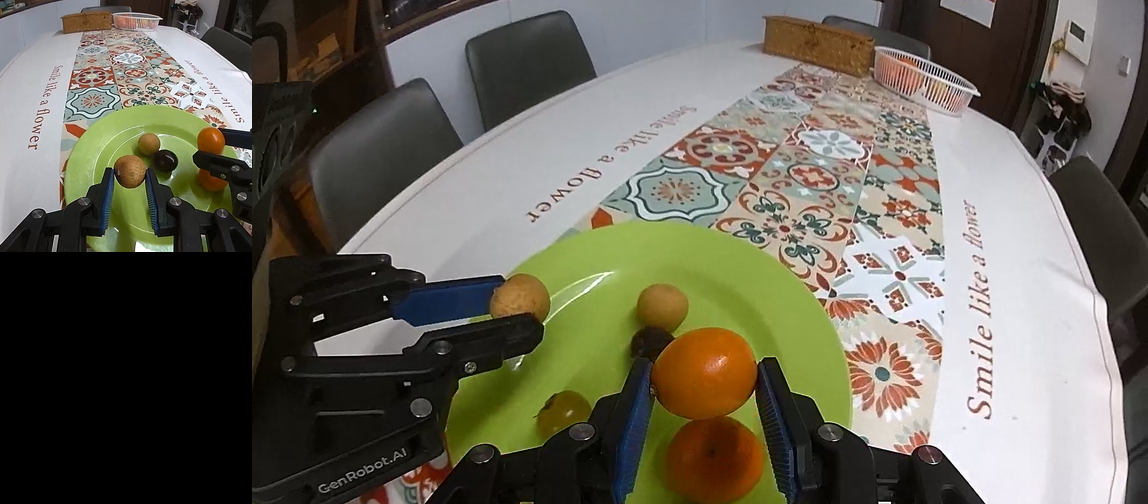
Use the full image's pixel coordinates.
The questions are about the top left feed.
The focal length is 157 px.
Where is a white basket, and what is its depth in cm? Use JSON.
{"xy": [137, 20], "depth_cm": 62.8}
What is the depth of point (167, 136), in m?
0.216
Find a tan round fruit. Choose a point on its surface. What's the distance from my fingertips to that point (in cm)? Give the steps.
Where the fingertips would meet: pixel (129, 173), depth ~ 13.1 cm
Tan round fruit: pixel (148, 143), depth ~ 18.1 cm
Ahead = object depth - fingertip depth = 18.1 - 13.1 = 5.0 cm
Right of the fingertips ~ 2.2 cm
Down from the fingertips ~ -2.1 cm
Total distance = sqrt(ahead**2 + right**2 + down**2) = sqrt(5.0**2 + 2.2**2 + (-2.1)**2) = 5.9 cm
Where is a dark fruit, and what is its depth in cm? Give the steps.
Pixel: (166, 161)
Edges: (153, 154), (176, 167)
Span in pixels = sqrt((176 - 153)**2 + (167 - 154)**2) = 26 px
Physical span ~ 3.0 cm
Depth = focal length * physical span / span in pixels = 157 * 3.0 / 26 = 18.1 cm
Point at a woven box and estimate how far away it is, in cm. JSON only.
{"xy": [87, 21], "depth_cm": 61.6}
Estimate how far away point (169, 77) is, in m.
0.345
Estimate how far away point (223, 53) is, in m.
0.546
